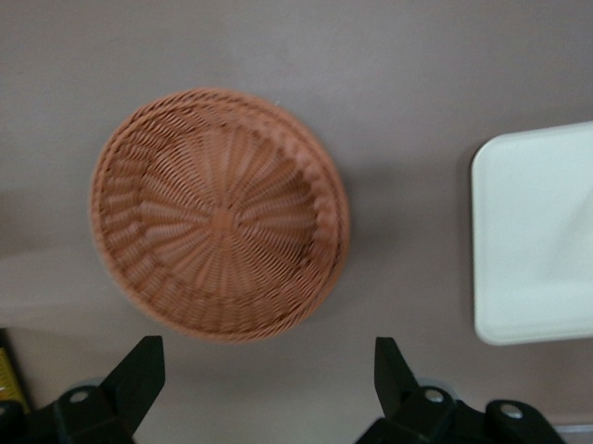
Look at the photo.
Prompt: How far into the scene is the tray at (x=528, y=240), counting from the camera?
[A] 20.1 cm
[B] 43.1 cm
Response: [B] 43.1 cm

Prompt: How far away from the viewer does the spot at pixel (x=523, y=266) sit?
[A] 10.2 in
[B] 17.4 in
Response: [B] 17.4 in

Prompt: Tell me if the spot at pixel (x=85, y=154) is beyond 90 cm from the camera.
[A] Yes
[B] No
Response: [B] No

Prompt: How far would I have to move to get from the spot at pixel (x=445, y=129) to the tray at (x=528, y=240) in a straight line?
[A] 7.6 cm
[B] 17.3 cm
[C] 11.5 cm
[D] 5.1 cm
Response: [B] 17.3 cm

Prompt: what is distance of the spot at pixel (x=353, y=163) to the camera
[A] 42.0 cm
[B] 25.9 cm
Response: [A] 42.0 cm

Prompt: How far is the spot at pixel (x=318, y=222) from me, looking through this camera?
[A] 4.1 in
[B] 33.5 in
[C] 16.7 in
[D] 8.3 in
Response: [C] 16.7 in

